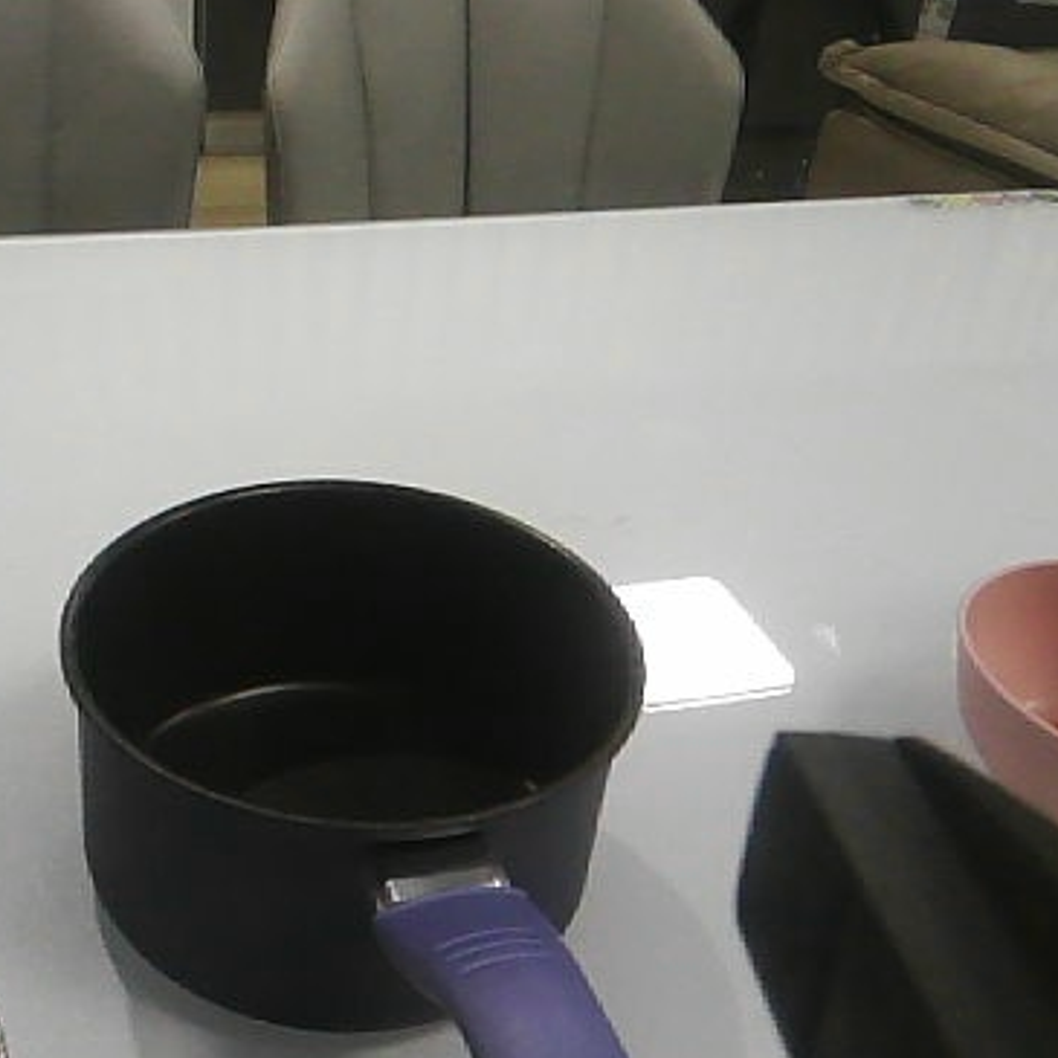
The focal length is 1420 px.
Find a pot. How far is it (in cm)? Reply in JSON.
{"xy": [360, 691], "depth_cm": 51.2}
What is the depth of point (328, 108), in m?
1.287
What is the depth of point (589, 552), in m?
0.622
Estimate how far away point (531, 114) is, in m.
1.406
